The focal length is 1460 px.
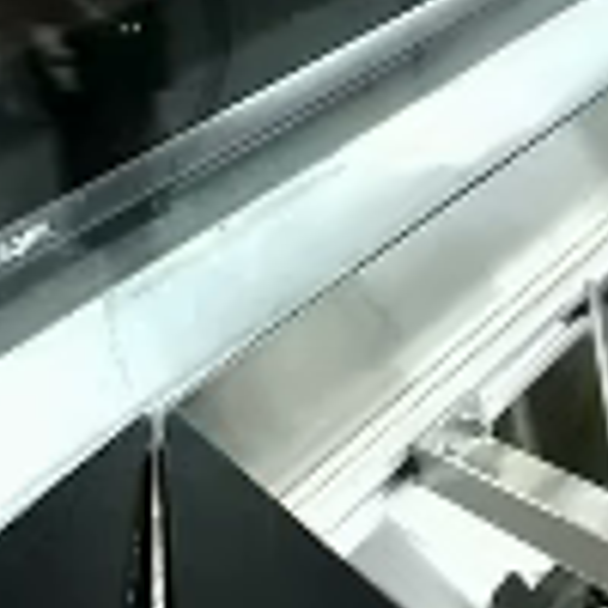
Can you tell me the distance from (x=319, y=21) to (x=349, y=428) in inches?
5.31

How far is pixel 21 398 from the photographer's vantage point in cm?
38.4

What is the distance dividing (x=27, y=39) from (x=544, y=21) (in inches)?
10.35

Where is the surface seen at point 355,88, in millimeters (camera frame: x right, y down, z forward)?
(17, -72, 491)

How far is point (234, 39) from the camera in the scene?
17.40 inches

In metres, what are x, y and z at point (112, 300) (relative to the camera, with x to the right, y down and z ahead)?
(-0.054, -0.001, 0.410)

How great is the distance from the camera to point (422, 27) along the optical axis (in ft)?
1.692

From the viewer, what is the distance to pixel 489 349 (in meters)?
0.544

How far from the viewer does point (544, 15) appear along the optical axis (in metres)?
0.578

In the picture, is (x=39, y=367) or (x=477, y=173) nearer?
(x=39, y=367)

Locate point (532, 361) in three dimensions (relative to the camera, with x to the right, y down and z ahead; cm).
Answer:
(8.5, 2.2, 56.5)

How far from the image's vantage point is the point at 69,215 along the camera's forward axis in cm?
39.5

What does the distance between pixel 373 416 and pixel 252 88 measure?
0.403ft

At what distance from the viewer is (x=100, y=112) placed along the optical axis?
0.401m

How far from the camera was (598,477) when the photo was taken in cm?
61.6

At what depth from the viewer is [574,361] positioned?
1.939 feet

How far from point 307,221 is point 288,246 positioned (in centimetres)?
1.2

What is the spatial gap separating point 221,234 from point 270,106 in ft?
0.150
